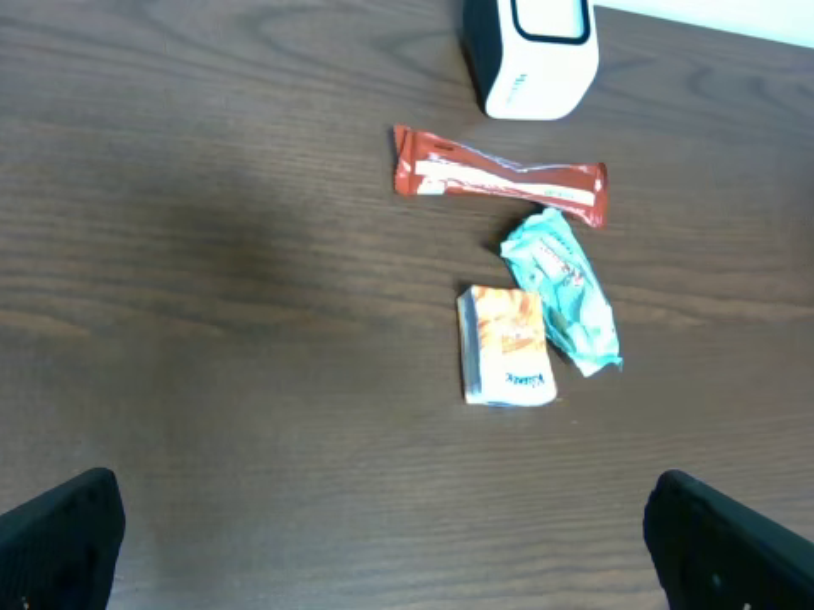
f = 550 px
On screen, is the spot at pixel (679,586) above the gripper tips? no
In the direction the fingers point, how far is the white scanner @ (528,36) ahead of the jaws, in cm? 37.9cm
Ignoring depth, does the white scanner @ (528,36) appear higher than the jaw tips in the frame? yes
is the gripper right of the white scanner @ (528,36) no
